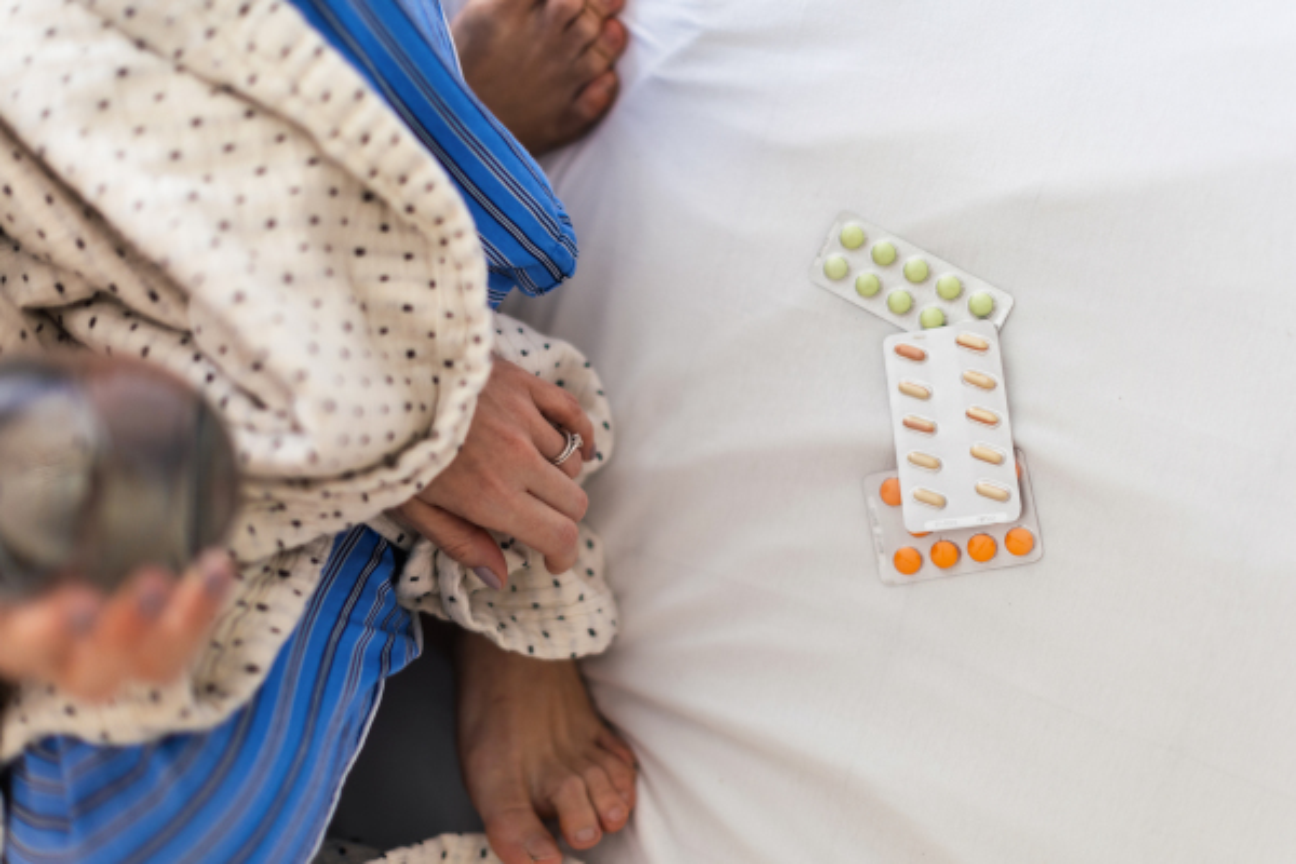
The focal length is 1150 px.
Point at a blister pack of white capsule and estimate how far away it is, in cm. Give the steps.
Position in the image: (951, 426)
Edges: (940, 329), (964, 525)
Apparent size = sqrt((964 - 940)^2 + (525 - 329)^2) = 197 px
Real size ≈ 9.9 cm
Depth = focal length * real size / apparent size = 1150 * 9.9 / 197 = 57.8 cm
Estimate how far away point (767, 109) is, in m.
0.62
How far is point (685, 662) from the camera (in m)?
0.62
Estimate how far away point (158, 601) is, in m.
0.38
